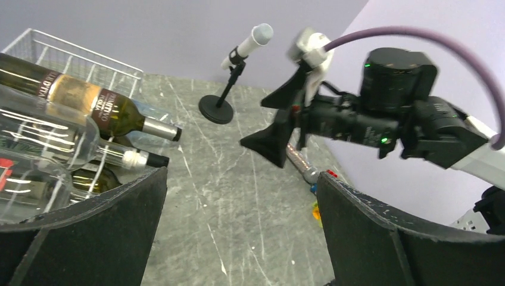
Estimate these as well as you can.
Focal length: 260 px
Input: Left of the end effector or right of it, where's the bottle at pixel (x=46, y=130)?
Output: left
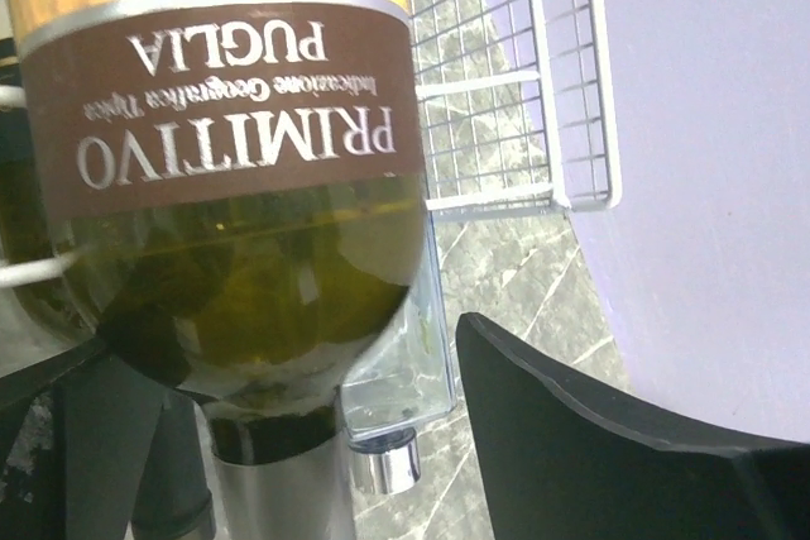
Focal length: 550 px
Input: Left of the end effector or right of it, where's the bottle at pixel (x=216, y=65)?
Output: left
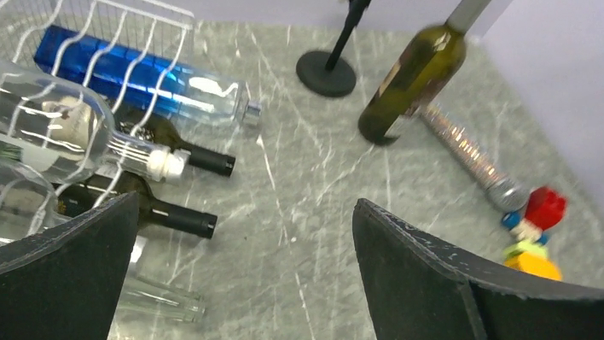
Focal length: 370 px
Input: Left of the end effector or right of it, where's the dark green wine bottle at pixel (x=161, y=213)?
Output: left
